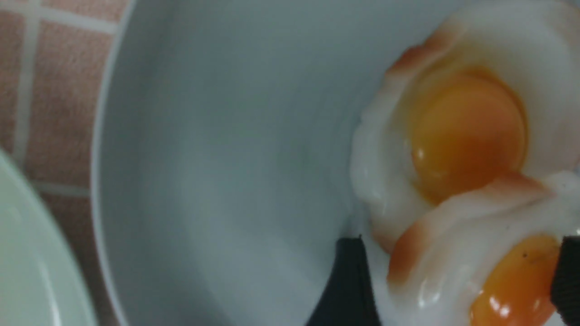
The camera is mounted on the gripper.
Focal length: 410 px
How far away from the viewer does pixel column 196, row 186 sit, in inches?
4.4

If you measured from the camera, would pixel column 76, row 131 or pixel column 504, row 84 be closer?
pixel column 76, row 131

Give me the range from the camera to pixel column 542, row 189. In inches, please.
4.6

